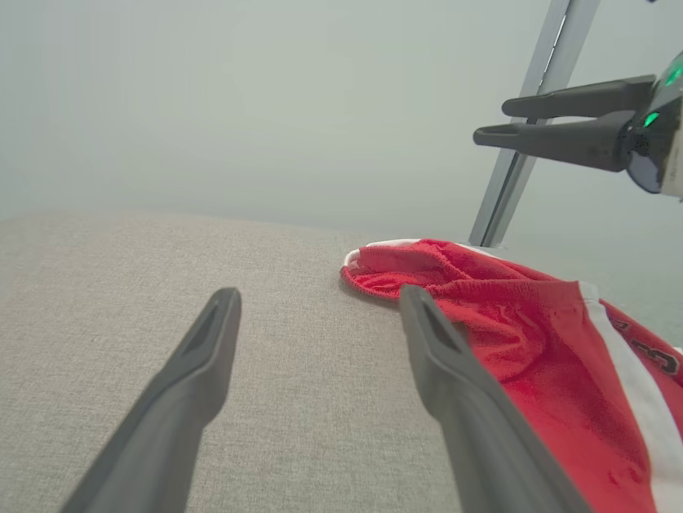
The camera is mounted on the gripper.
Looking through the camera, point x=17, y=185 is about 684 millimetres away.
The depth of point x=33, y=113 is 626 millimetres.
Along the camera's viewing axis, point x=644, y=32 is 629 millimetres out.
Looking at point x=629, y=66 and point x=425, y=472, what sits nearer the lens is point x=425, y=472.
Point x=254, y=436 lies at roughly 207 millimetres from the camera.
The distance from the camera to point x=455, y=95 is 662 millimetres.
